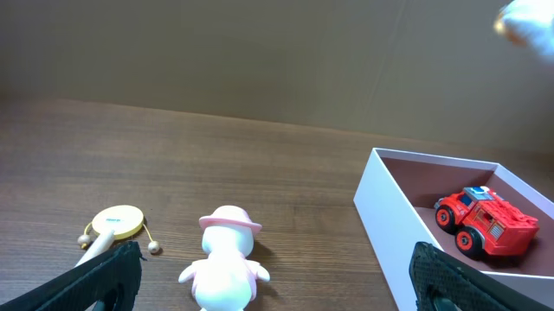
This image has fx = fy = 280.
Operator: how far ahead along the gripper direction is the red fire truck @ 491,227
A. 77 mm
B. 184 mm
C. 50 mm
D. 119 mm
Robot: B.
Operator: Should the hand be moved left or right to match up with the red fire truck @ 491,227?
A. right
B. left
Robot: A.
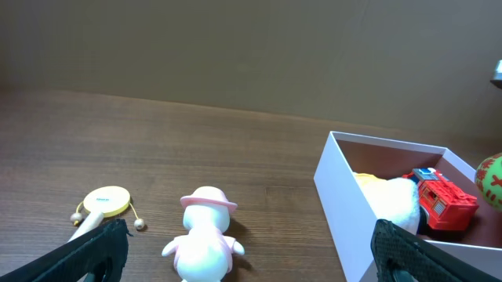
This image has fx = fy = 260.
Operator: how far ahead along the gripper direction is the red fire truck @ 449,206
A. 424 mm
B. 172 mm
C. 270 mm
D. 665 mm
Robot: B.
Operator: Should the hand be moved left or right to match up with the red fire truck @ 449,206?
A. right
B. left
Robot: A.
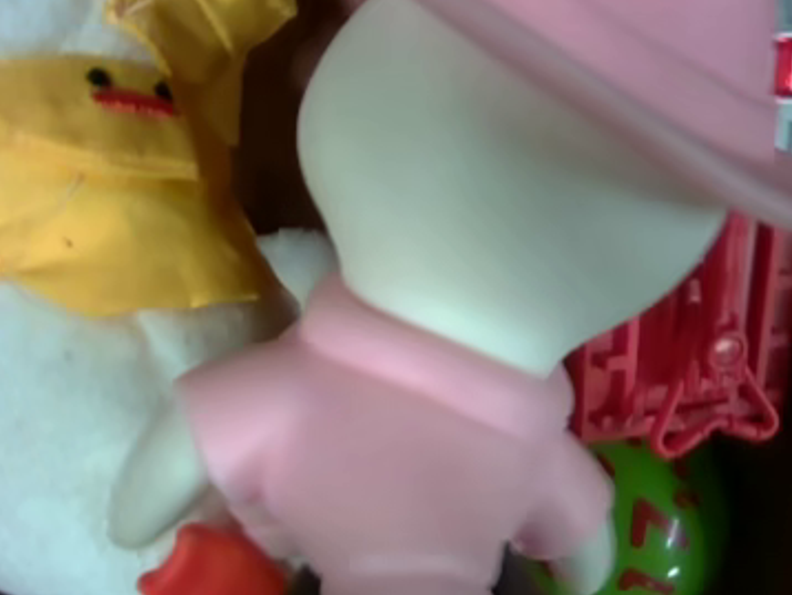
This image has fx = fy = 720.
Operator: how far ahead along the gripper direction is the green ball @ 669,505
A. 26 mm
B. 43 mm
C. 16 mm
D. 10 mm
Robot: B.
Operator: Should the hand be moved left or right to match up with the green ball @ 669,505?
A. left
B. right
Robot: B.
